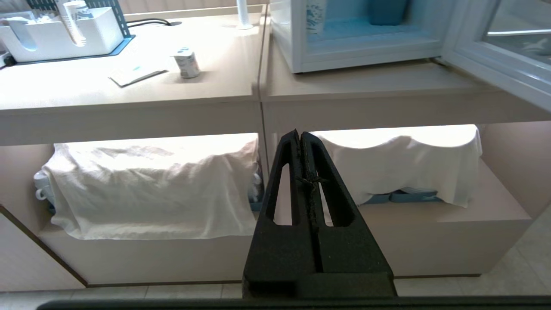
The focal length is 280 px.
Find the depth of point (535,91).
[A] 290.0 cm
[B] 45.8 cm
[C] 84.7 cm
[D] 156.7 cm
B
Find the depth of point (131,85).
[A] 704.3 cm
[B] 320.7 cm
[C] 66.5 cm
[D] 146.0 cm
C
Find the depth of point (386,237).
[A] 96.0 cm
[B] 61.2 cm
A
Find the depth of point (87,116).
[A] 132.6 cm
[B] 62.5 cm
B
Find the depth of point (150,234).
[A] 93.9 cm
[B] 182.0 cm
A
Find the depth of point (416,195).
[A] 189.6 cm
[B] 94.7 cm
B
